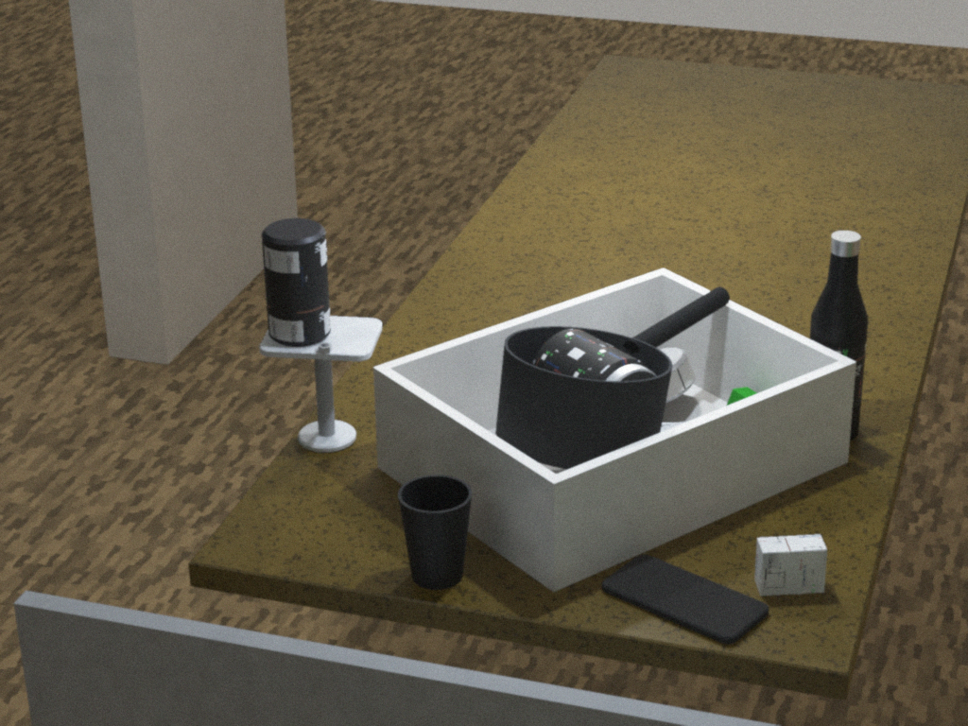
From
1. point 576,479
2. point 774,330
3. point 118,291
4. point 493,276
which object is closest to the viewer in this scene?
point 576,479

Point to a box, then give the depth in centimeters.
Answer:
[790,564], 182.2 centimeters

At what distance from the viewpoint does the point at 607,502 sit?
1847 millimetres

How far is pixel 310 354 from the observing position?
2021mm

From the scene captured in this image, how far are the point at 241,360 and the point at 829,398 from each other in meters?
2.487

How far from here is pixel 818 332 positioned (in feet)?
6.720

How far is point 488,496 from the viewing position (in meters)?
1.895

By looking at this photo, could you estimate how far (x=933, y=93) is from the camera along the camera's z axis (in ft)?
10.164

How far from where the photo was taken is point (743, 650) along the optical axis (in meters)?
1.759

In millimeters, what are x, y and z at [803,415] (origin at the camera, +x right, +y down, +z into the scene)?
(327, 54, 1982)

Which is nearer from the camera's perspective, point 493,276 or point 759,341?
point 759,341

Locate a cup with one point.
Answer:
(436, 528)

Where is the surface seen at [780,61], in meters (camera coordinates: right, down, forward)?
(0.937, -0.952, 6.124)

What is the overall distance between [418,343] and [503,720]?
0.885 meters

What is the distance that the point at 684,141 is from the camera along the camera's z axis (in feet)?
9.579

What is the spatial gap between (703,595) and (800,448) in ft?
0.815

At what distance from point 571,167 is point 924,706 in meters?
1.091

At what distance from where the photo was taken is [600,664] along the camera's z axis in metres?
3.288

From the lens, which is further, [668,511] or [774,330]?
[774,330]
